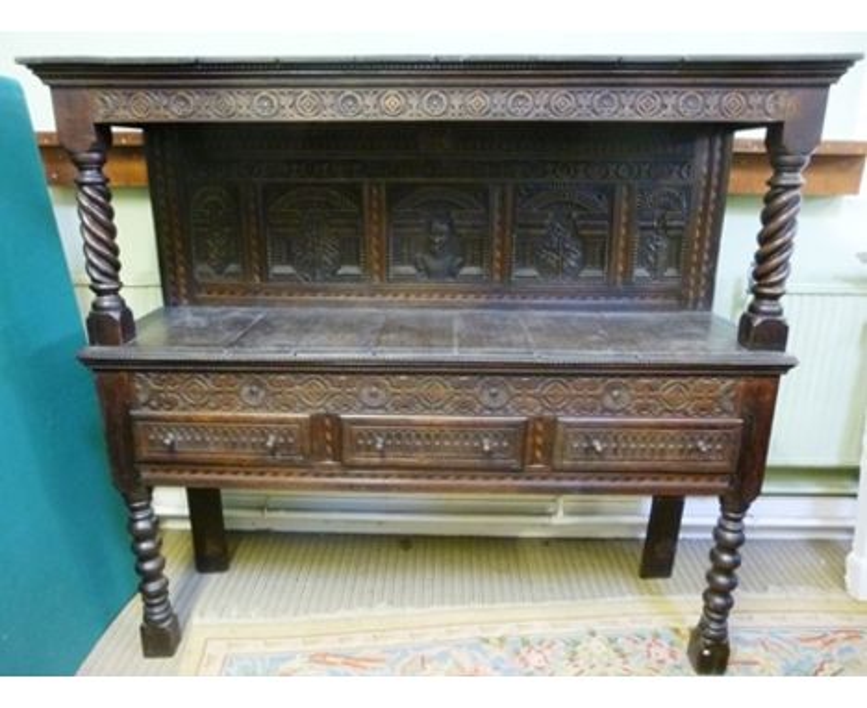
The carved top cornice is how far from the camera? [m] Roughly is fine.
about 1.6m
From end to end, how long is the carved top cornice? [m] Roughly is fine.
about 1.7m
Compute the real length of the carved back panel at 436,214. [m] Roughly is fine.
about 1.5m
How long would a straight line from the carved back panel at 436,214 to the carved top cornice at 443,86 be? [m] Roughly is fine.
about 0.5m
